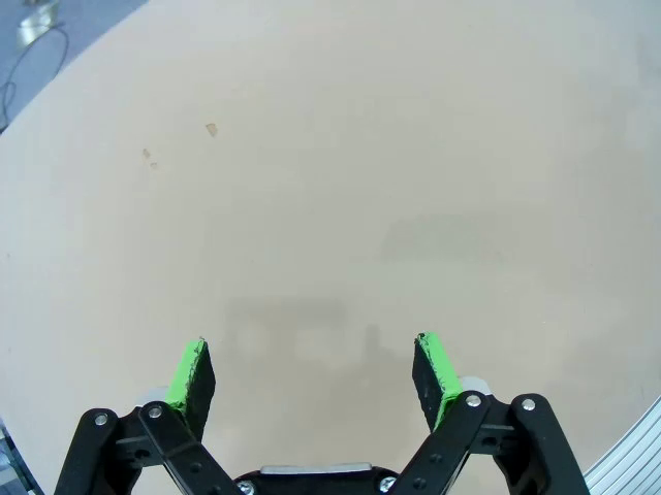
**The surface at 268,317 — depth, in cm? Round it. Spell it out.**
Twenty-five centimetres.

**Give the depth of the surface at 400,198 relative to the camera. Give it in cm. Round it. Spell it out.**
Twenty-five centimetres.

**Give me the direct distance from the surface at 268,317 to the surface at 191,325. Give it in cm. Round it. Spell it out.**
Six centimetres.

